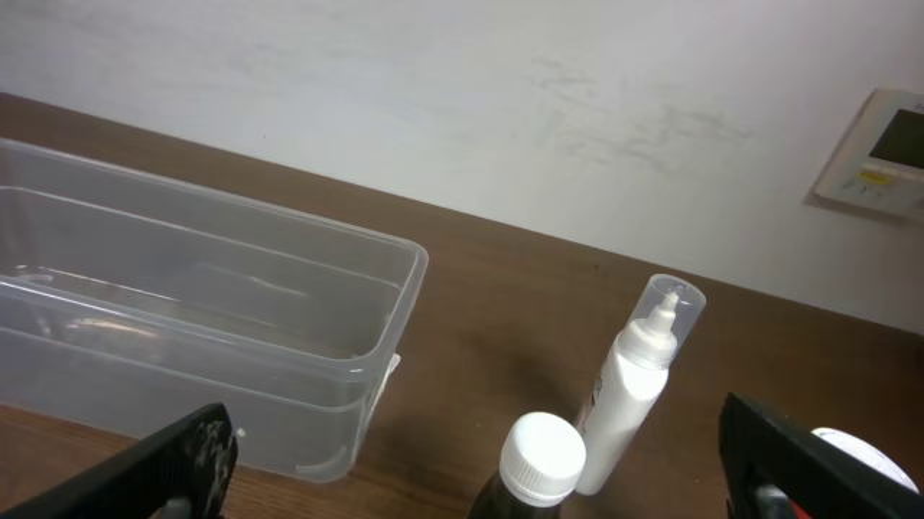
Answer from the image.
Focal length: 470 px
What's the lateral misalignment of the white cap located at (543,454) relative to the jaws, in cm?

3.0cm to the right

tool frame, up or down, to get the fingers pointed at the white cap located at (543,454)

Down

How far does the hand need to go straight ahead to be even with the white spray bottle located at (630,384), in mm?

121mm

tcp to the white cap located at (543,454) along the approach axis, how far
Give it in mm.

51mm

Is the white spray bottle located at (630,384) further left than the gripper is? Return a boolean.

False

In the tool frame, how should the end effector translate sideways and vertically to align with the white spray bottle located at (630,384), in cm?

8.8cm to the right; 8.8cm down

